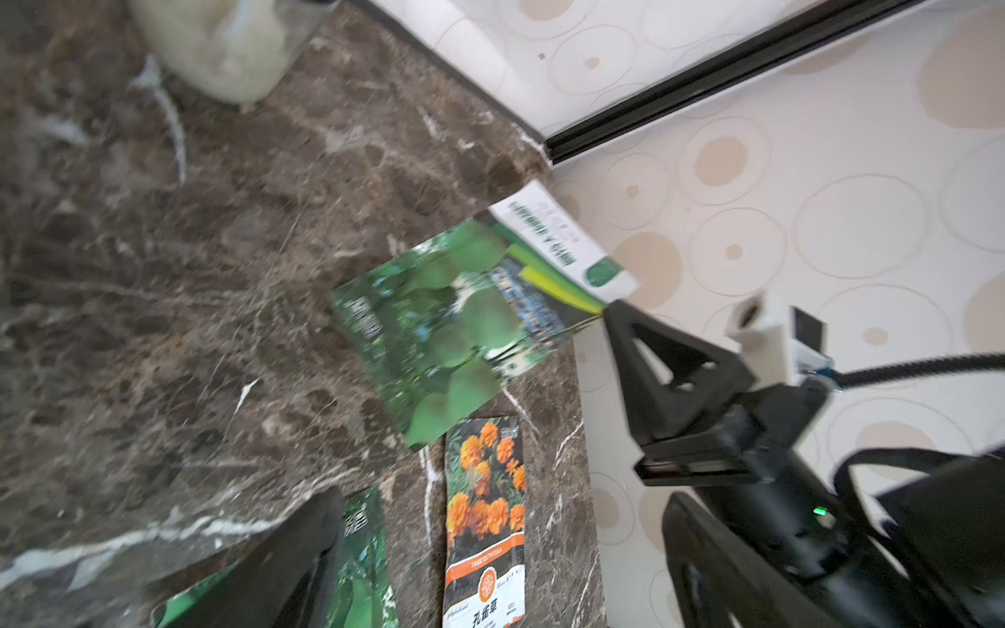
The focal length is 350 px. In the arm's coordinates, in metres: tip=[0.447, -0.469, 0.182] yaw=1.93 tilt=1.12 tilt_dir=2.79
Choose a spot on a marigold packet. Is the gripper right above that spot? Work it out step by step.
Marigold packet: at (487, 476)
Where the gripper would land: (255, 469)
Error right in the image ~ 0.192 m
Error up in the image ~ -0.023 m
Image right, in the arm's axes = (cos(yaw), sin(yaw)) = (cos(1.93), sin(1.93)) = (-0.352, 0.936)
Image up, in the arm's axes = (-sin(yaw), cos(yaw)) = (-0.936, -0.352)
Move = error right * image right + error up * image up = 0.192 * (-0.352, 0.936) + (-0.023) * (-0.936, -0.352) = (-0.046, 0.188) m
New position = tip + move = (0.447, -0.469) + (-0.046, 0.188) = (0.401, -0.281) m
Distance to move = sqrt((-0.046)**2 + 0.188**2) = 0.194 m
Lined up (within 0.02 m)? 0.194 >= 0.02, so no
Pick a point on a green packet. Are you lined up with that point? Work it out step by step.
Green packet: at (455, 317)
Where the gripper would land: (255, 469)
Error right in the image ~ 0.075 m
Error up in the image ~ 0.083 m
Image right, in the arm's axes = (cos(yaw), sin(yaw)) = (cos(1.93), sin(1.93)) = (-0.352, 0.936)
Image up, in the arm's axes = (-sin(yaw), cos(yaw)) = (-0.936, -0.352)
Move = error right * image right + error up * image up = 0.075 * (-0.352, 0.936) + 0.083 * (-0.936, -0.352) = (-0.104, 0.041) m
New position = tip + move = (0.447, -0.469) + (-0.104, 0.041) = (0.343, -0.428) m
Distance to move = sqrt((-0.104)**2 + 0.041**2) = 0.112 m
Lined up (within 0.02 m)? 0.112 >= 0.02, so no
